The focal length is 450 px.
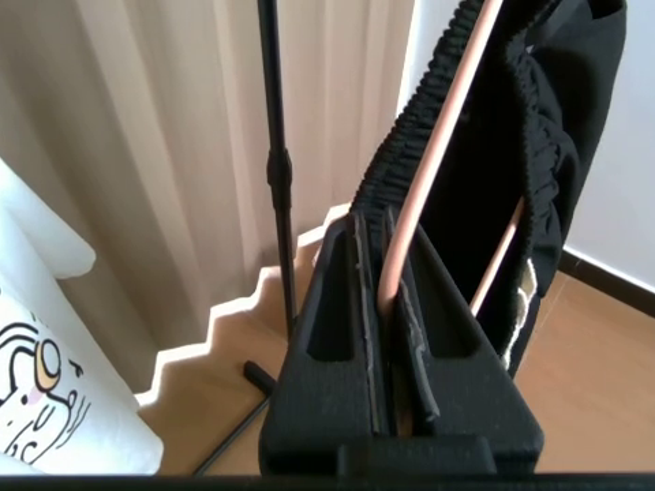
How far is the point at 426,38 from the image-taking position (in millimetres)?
1167

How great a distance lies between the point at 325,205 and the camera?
4.213ft

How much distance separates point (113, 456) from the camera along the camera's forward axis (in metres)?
0.624

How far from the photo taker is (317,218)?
4.271 feet

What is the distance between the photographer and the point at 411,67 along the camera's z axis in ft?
3.974

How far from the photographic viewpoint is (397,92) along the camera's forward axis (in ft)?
4.080

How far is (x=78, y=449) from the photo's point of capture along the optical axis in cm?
55.2
